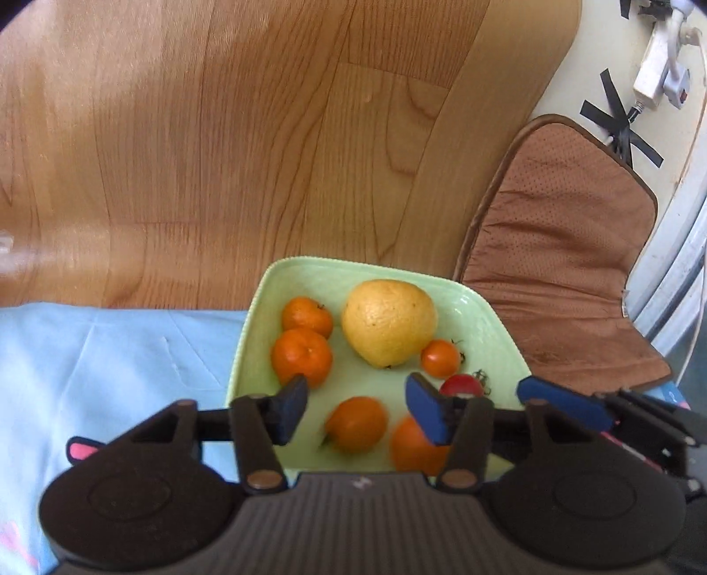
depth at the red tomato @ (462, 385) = 7.7 inches.
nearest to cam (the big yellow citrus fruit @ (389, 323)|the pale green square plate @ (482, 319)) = The big yellow citrus fruit.
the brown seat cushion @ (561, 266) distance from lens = 13.7 inches.
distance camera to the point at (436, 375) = 8.7 inches.
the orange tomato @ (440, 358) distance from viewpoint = 8.7 inches.
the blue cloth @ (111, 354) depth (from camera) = 6.9 inches.
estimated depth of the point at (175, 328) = 8.3 inches.
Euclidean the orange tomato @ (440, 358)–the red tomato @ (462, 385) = 1.2 inches.
